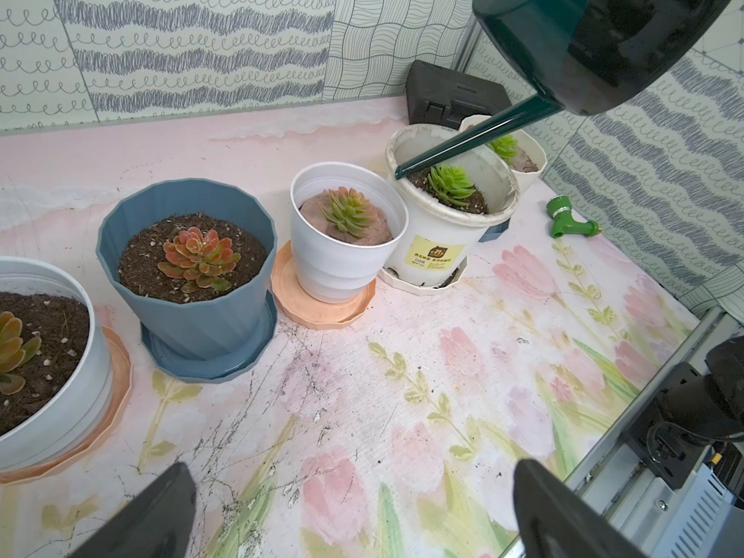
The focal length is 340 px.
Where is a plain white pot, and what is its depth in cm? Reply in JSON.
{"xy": [338, 268], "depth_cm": 34.4}
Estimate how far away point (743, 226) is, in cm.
55.3
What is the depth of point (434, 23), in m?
0.748
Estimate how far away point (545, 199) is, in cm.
68.1
